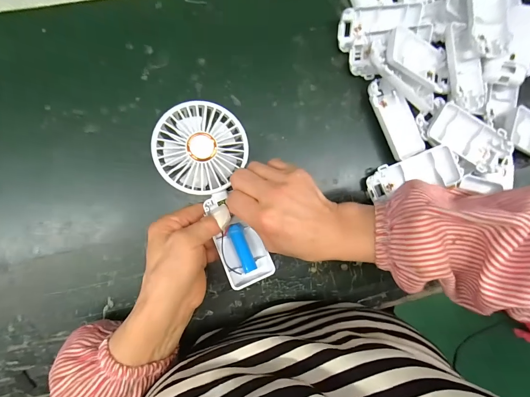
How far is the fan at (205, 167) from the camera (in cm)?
26.7
